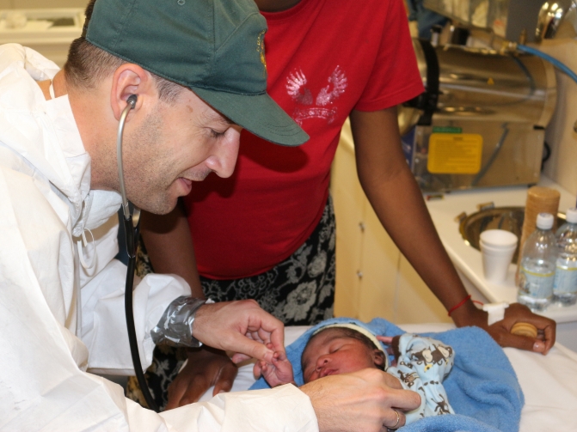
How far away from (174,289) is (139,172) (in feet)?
1.32

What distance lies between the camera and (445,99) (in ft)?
6.83

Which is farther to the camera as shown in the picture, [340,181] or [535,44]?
[340,181]

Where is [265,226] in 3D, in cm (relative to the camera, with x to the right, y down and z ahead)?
(-6, 3, 152)

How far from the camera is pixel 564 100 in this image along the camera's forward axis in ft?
7.08

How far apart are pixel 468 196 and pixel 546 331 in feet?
2.66

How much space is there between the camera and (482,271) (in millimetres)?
1738

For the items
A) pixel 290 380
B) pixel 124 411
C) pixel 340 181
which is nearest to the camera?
pixel 124 411

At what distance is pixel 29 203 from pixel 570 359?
1224 millimetres

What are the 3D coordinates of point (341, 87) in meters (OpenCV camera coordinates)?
(0.12, -0.30, 1.43)

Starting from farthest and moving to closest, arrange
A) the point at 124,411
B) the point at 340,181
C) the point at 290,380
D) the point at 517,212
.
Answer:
the point at 340,181 > the point at 517,212 > the point at 290,380 > the point at 124,411

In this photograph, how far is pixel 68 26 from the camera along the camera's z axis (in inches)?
127

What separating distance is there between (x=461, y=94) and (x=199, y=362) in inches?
49.9

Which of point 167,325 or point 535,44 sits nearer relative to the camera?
point 167,325

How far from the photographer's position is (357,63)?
142 cm

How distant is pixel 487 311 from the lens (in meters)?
1.53

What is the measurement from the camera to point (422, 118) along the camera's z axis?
2.11m

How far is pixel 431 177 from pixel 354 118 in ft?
2.42

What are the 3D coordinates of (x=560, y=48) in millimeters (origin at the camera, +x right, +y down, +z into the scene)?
(934, -577, 2130)

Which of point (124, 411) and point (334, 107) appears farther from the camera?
point (334, 107)

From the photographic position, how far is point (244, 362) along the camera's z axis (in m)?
1.51

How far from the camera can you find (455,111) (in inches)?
83.3

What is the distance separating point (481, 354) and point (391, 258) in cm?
100
